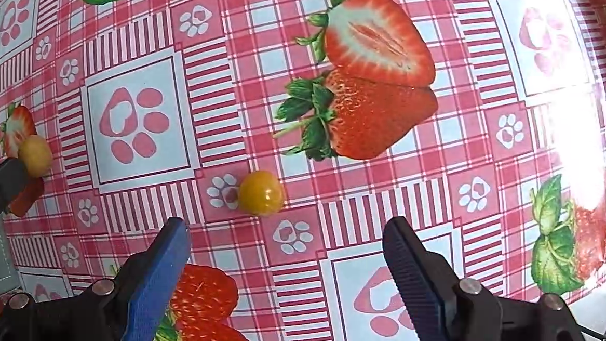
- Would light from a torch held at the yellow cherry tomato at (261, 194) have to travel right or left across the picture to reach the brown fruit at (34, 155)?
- Left
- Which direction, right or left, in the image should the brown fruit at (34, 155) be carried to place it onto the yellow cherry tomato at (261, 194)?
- Right
